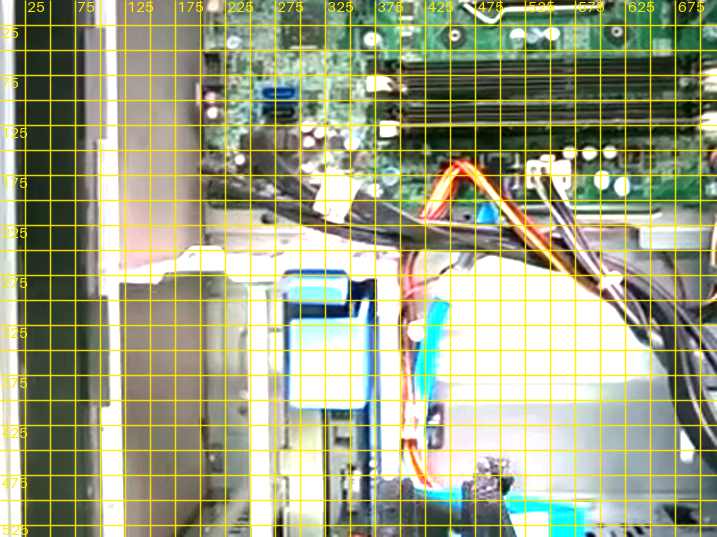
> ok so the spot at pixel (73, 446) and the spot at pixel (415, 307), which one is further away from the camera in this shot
The spot at pixel (415, 307)
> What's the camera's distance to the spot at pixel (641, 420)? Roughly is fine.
38 cm
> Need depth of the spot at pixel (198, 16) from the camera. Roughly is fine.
36 cm
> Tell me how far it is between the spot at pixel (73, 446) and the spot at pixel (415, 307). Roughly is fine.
15 cm
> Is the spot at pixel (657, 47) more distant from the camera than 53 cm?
Nope
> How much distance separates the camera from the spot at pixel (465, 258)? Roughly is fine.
32 cm
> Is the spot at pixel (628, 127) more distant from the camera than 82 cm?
Nope
